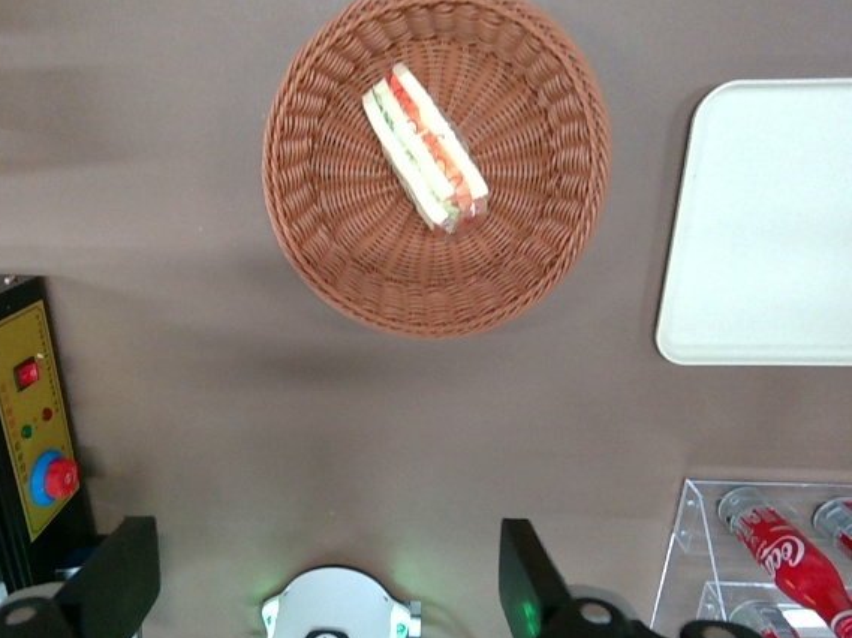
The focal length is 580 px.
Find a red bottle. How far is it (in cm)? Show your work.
Position in the image: (792, 560)
Edges: (777, 585), (815, 545)
Apparent size = sqrt((815 - 777)^2 + (585 - 545)^2) = 55 px
True size: about 5.4 cm
Distance = focal length * true size / apparent size = 580 * 5.4 / 55 = 56.9 cm
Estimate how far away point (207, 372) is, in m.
0.63
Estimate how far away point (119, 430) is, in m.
0.66
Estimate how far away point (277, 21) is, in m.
0.51
